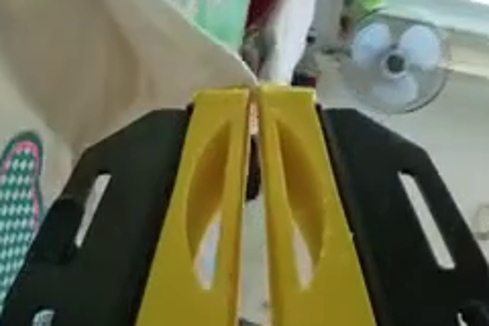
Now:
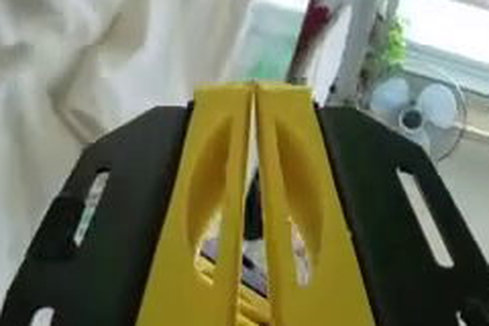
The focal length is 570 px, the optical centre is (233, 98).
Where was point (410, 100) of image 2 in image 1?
[391, 44]
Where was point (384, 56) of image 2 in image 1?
[361, 1]
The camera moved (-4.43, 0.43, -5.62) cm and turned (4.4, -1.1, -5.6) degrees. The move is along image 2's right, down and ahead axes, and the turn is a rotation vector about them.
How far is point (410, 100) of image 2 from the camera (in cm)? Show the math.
In image 1: (391, 44)
Lens distortion: small
Corrected for the turn = (391, 44) rotated by (-4.4, 1.1, 5.6) degrees = (405, 104)
Disparity in x = 405 - 410 = -5 px, too small to triangulate
Depth by eye ≈ 252.2 cm
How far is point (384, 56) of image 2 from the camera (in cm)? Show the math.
In image 1: (361, 1)
Lens distortion: small
Corrected for the turn = (361, 1) rotated by (-4.4, 1.1, 5.6) degrees = (378, 59)
Disparity in x = 378 - 384 = -6 px, too small to triangulate
Depth by eye ≈ 286.7 cm
